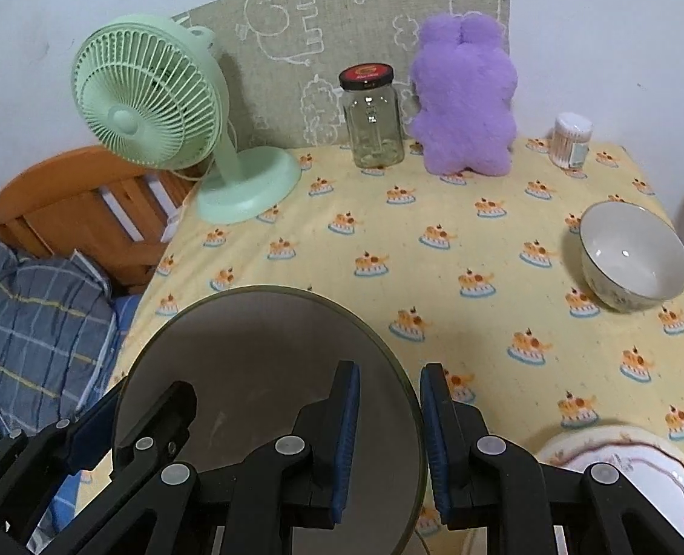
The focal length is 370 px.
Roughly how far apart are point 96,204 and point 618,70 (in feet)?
3.51

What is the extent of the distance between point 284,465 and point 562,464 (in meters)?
0.23

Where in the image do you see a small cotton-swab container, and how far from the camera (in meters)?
(571, 138), 0.410 meters

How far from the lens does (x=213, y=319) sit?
147mm

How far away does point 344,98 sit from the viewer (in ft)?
1.47

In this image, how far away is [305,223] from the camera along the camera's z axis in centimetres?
47.4

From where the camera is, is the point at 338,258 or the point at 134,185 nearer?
the point at 338,258

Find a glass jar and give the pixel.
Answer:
(371, 113)

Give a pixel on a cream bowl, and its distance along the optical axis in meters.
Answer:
[632, 253], 0.304 meters

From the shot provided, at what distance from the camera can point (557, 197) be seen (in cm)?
41.6

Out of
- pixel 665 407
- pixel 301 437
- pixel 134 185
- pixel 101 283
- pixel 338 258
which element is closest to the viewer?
pixel 301 437

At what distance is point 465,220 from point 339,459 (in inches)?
15.49

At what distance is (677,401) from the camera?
8.98 inches

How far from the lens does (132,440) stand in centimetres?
10.7

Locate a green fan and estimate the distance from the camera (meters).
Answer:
(160, 120), 0.337 meters

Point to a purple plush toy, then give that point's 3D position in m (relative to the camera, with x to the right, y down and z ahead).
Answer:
(463,102), at (0.143, -0.215, 0.403)

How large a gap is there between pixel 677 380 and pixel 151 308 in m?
0.60

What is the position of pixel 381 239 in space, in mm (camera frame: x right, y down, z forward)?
(46, -44, 430)

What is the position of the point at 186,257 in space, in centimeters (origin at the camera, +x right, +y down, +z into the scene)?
(-21.4, -2.8, 48.2)

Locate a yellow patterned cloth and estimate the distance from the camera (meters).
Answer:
(450, 253), 0.397 meters

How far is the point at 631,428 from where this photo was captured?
20.2 centimetres

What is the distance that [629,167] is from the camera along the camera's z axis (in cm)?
43.0

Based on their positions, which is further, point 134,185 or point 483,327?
point 134,185
